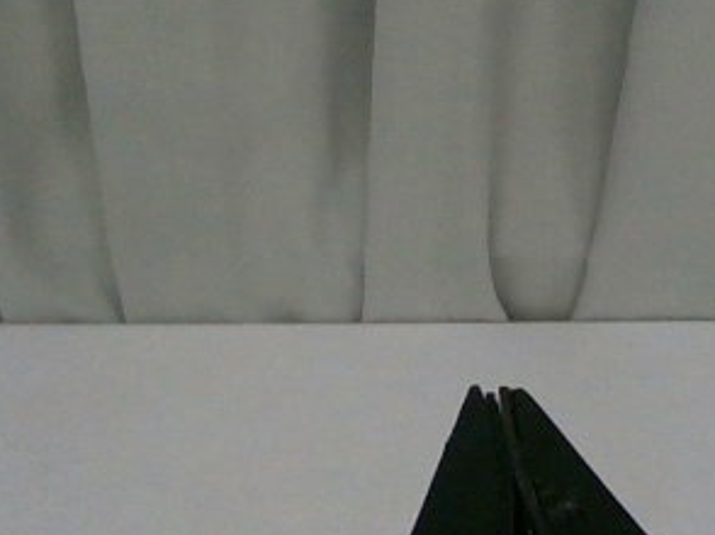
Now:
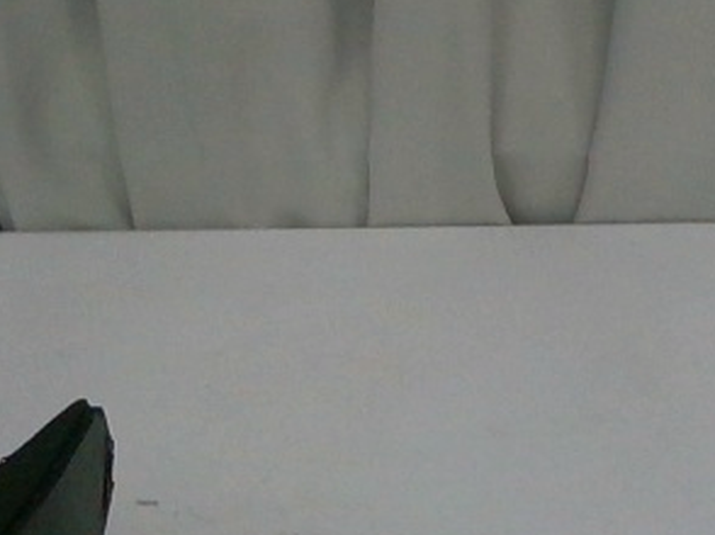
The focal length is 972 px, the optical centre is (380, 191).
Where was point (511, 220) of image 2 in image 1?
[508, 317]
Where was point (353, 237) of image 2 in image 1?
[348, 333]
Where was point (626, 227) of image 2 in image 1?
[624, 324]
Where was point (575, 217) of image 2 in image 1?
[572, 315]
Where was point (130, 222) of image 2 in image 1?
[120, 316]
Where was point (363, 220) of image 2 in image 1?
[358, 315]
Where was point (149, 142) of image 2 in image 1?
[139, 239]
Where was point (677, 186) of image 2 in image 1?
[677, 287]
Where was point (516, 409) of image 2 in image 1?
hidden
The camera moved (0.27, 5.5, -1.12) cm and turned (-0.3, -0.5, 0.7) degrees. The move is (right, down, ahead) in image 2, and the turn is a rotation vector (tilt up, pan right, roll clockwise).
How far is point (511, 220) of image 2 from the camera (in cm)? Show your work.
Match in image 1: (508, 317)
Lens distortion: small
With the camera's turn undone = (508, 317) rotated by (0.3, 0.5, -0.7) degrees = (518, 310)
Disparity in y = 310 - 220 = 90 px
Pixels from centre = 310 - 191 = 119 px
Depth = (focal length * move down - pixels from centre * move ahead) / disparity = (972 * 5.5 - 119 * (-1.12)) / 90 = (5346 - (-133.28)) / 90 = 5479.28 / 90 = 60.9 cm
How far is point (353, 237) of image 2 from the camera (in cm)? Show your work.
Match in image 1: (348, 333)
Lens distortion: small
With the camera's turn undone = (348, 333) rotated by (0.3, 0.5, -0.7) degrees = (358, 328)
Disparity in y = 328 - 237 = 91 px
Pixels from centre = 328 - 191 = 137 px
Depth = (focal length * move down - pixels from centre * move ahead) / disparity = (972 * 5.5 - 137 * (-1.12)) / 91 = (5346 - (-153.44)) / 91 = 5499.44 / 91 = 60.4 cm
